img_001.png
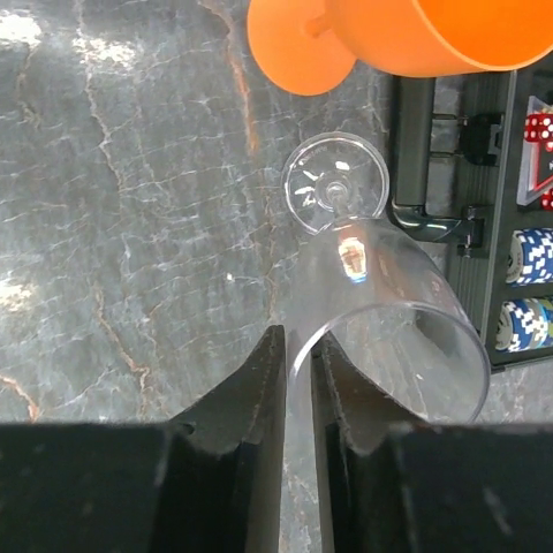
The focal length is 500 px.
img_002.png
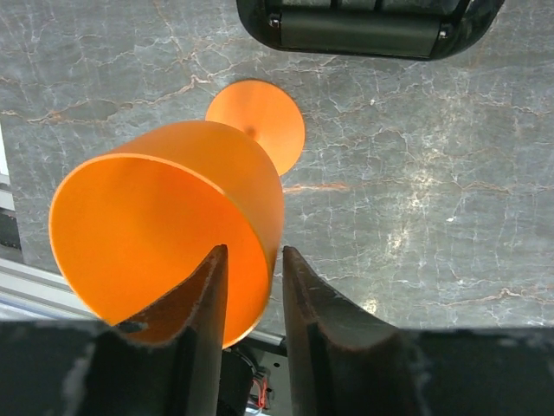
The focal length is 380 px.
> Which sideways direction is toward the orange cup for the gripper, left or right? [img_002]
left
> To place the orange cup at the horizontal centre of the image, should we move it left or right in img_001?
left
